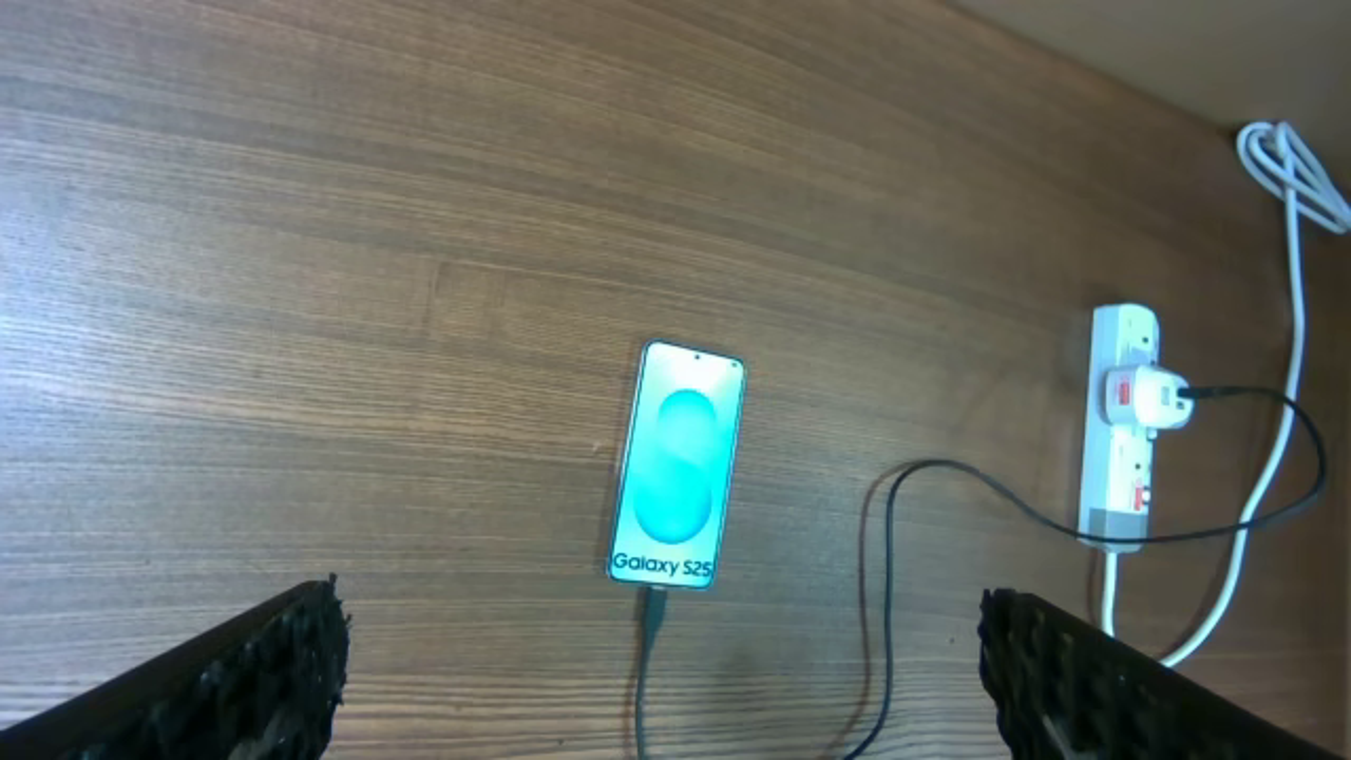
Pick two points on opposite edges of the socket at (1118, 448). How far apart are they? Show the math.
True size ≈ 19.3 cm
Edge pixels: (1113, 537), (1128, 305)
Apparent size = √((1128 − 1113)² + (537 − 305)²) = 232 px
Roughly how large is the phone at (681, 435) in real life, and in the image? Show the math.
True size ≈ 14.5 cm
Edge pixels: (660, 584), (694, 348)
Apparent size = √((694 − 660)² + (584 − 348)²) = 238 px
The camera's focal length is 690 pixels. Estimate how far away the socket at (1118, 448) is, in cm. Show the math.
Distance = focal length × true size / apparent size = 690 × 19.3 / 232 = 57.4 cm
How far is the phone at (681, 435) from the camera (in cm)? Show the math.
Distance = focal length × true size / apparent size = 690 × 14.5 / 238 = 42.0 cm
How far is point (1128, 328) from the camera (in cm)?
56.8
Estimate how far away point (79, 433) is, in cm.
31.2
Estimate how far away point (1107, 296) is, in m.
0.596
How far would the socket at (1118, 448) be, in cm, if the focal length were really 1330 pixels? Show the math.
Distance = focal length × true size / apparent size = 1330 × 19.3 / 232 = 110.6 cm
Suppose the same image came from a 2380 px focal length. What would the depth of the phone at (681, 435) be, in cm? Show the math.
Distance = focal length × true size / apparent size = 2380 × 14.5 / 238 = 145.0 cm
